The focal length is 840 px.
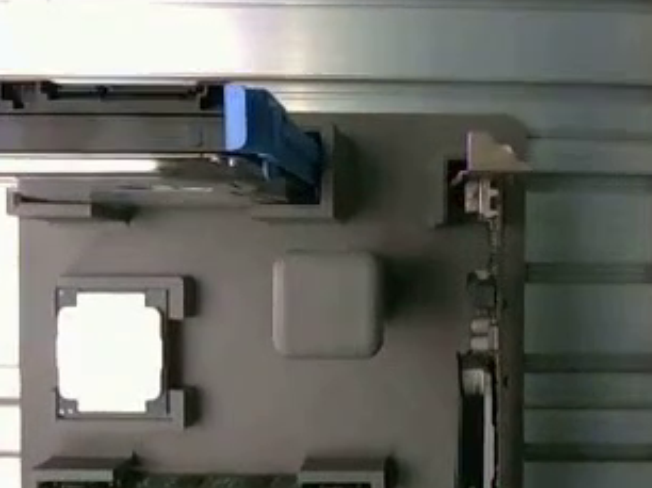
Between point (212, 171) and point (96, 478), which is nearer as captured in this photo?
point (212, 171)

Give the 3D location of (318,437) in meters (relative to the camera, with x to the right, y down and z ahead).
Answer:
(-0.002, 0.085, 0.368)

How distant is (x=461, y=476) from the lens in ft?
0.924

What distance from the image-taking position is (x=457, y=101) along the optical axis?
36.7 cm

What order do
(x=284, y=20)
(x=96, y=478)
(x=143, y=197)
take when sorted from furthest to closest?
(x=284, y=20) > (x=96, y=478) > (x=143, y=197)

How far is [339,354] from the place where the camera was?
22.6 cm

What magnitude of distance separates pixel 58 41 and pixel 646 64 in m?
0.259

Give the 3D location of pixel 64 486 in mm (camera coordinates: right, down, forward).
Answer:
(-105, 99, 356)

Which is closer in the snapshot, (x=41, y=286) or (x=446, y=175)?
(x=446, y=175)

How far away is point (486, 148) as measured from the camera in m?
0.238

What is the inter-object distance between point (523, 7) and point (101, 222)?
205 millimetres

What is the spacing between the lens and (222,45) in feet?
1.256

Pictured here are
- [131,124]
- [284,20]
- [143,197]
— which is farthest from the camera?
[284,20]

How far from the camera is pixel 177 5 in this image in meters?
0.386

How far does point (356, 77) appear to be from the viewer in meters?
0.374

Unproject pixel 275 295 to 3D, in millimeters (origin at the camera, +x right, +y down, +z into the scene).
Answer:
(-13, 14, 230)

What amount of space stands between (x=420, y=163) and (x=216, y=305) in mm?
108

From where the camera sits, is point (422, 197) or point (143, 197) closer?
point (143, 197)

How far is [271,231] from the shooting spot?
1.214 feet

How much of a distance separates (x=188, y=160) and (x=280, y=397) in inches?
6.71

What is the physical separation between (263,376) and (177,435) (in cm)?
4.5

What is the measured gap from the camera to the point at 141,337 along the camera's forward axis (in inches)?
14.25

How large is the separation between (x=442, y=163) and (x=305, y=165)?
0.180ft
